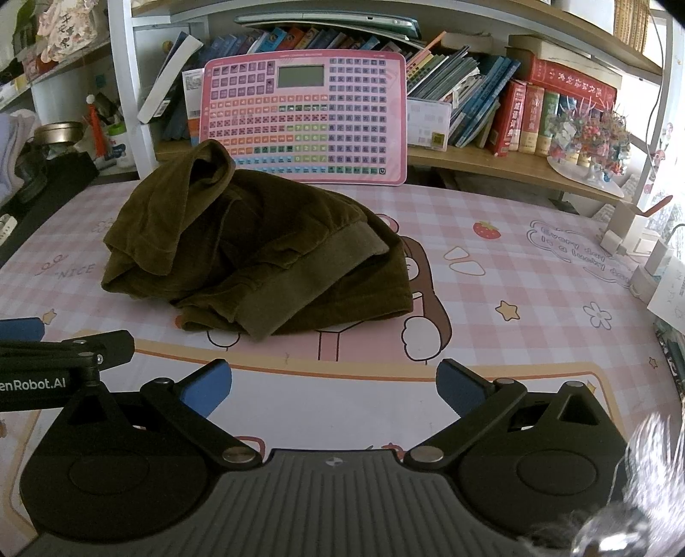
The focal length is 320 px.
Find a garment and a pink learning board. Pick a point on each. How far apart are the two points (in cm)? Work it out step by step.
Garment: pixel (257, 249), depth ~ 24.7 cm
Pink learning board: pixel (304, 116), depth ~ 41.6 cm
Difference in the image plane ~ 21.6 cm
Depth difference = 41.6 - 24.7 = 16.9 cm
Total distance = sqrt(difference in the image plane**2 + depth difference**2) = sqrt(21.6**2 + 16.9**2) = 27.4 cm
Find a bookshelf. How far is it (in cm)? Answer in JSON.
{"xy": [492, 103], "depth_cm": 41.7}
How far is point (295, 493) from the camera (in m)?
0.044
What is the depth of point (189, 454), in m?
0.051
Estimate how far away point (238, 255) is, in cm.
25.4
